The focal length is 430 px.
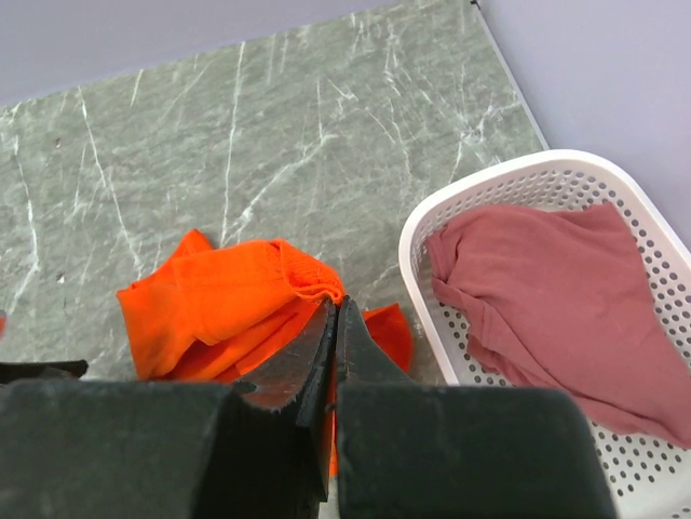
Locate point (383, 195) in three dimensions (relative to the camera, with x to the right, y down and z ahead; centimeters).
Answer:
(3.5, -7.4, 50.6)

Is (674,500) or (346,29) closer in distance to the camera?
(674,500)

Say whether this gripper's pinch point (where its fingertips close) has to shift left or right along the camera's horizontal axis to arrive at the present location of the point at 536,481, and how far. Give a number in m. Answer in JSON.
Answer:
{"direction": "right", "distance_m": 0.018}

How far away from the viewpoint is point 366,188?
20.08 inches

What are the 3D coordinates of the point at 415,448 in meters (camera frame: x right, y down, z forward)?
(0.004, 0.014, 0.031)

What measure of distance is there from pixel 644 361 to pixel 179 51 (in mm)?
670

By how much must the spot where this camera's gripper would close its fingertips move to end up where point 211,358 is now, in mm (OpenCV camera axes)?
(-129, 76, 248)

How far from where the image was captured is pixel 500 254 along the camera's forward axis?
418mm

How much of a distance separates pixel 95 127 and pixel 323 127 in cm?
31.2

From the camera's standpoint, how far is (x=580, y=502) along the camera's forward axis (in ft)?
0.093

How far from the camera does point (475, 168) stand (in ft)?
1.669

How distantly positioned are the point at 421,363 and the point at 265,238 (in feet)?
0.741

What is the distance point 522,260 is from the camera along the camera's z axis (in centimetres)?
41.4

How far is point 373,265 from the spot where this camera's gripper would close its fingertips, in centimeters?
32.9

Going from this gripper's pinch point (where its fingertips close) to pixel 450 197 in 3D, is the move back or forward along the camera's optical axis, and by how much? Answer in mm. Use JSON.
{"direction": "forward", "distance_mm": 256}

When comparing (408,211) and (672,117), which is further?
(408,211)

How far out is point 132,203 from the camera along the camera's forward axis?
1.725 feet

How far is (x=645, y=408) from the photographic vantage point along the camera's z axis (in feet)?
1.206

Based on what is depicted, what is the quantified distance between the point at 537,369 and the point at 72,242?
0.539m

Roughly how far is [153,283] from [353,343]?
400 millimetres

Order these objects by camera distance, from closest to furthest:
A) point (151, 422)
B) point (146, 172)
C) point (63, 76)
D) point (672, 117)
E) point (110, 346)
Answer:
point (151, 422), point (672, 117), point (110, 346), point (146, 172), point (63, 76)

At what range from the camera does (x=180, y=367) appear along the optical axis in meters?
0.410

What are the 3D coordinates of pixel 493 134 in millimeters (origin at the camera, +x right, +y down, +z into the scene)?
(173, -151, 523)

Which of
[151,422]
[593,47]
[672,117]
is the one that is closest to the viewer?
[151,422]

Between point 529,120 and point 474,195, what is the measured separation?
0.605 feet

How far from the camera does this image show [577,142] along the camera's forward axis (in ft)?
1.636

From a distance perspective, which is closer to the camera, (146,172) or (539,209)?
(539,209)
